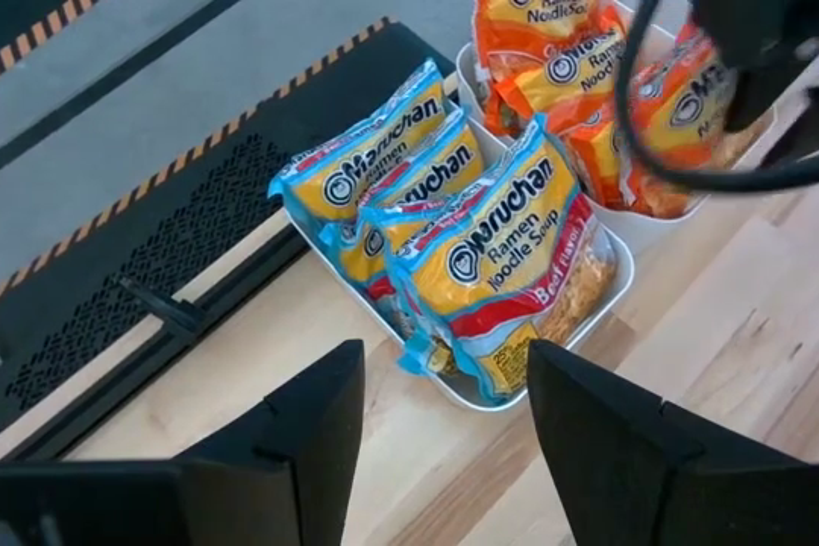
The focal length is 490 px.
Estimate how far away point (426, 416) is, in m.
0.35
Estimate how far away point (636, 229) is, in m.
0.33
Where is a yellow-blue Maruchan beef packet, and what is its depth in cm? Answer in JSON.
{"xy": [323, 181], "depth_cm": 29.9}
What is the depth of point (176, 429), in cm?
35.0
